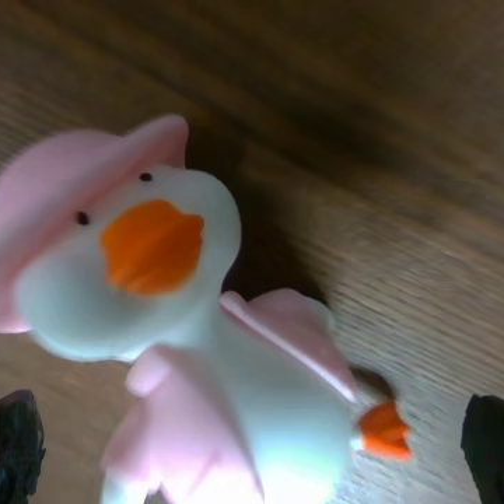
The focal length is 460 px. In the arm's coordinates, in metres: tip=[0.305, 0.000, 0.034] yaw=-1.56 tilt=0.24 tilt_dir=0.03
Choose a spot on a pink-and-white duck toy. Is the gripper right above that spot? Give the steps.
Pink-and-white duck toy: at (95, 270)
Spot straight below the gripper: (256, 417)
Offset right in the image ≈ -0.030 m
Offset up in the image ≈ 0.032 m
Image right, in the arm's axes = (cos(yaw), sin(yaw)) = (cos(-1.56), sin(-1.56)) = (0.011, -1.000)
Image up, in the arm's axes = (-sin(yaw), cos(yaw)) = (1.000, 0.011)
Move = offset right * image right + offset up * image up = -0.030 * (0.011, -1.000) + 0.032 * (1.000, 0.011) = (0.032, 0.030) m
Goal = tip + move = (0.305, 0.000) + (0.032, 0.030) = (0.337, 0.030) m
Distance to move = sqrt(0.032^2 + 0.030^2) = 0.044 m
Lined up (within 0.02 m)? 0.044 >= 0.02, so no
